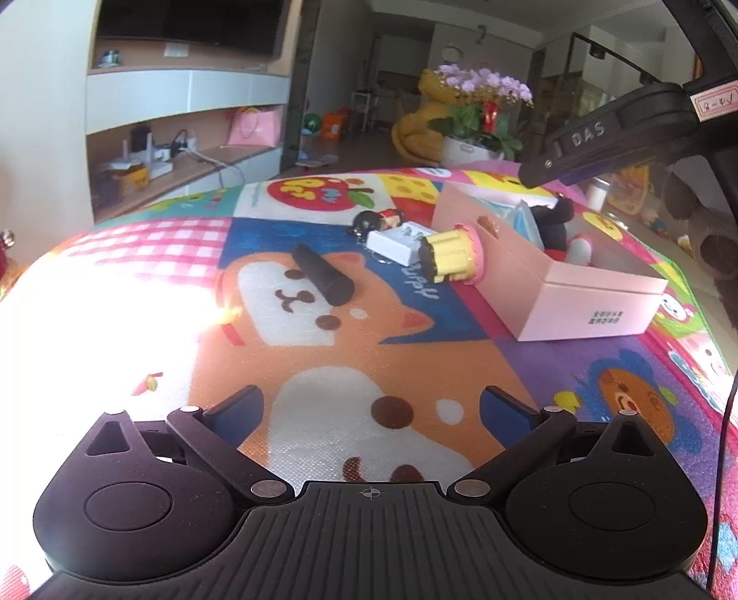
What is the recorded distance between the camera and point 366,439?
15.8 cm

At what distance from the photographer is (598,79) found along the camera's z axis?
8.421 feet

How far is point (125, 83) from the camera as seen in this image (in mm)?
747

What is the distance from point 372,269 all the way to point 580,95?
2.626 meters

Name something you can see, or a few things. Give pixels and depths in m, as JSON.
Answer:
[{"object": "yellow-and-pink figurine", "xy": [455, 256], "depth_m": 0.273}, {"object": "small black-and-red figurine", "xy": [376, 222], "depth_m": 0.329}, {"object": "cartoon-print play mat", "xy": [323, 369], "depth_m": 0.192}, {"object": "black cylinder", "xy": [323, 275], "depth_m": 0.245}, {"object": "dark plush toy", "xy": [556, 222], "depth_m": 0.294}]

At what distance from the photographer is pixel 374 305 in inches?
9.97

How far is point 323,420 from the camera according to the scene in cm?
16.3

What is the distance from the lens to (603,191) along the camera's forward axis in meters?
0.847

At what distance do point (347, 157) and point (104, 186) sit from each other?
250.9cm

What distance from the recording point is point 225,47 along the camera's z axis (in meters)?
1.314

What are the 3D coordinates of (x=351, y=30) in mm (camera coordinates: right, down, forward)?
(-248, -3741, 3616)

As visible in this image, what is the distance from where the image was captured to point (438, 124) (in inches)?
49.82

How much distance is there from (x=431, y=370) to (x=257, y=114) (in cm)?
221.1

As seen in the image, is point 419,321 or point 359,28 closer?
point 419,321

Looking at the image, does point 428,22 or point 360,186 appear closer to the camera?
point 360,186

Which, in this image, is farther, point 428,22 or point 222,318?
point 428,22

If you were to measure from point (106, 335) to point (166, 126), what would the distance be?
177.8 centimetres

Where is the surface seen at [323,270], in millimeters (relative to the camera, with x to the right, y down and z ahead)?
(-34, -25, 249)
